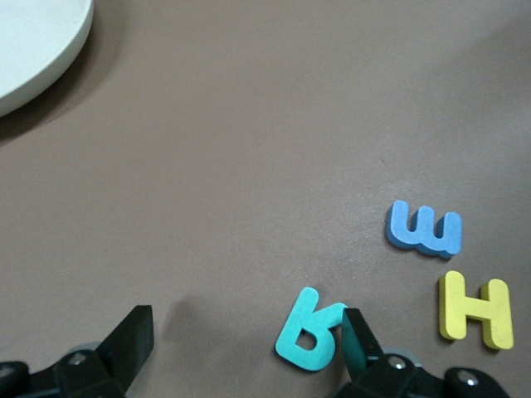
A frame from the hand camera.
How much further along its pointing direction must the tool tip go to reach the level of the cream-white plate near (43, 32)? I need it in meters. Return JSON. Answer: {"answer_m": 0.093}
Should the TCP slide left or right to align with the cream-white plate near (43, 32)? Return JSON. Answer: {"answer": "left"}
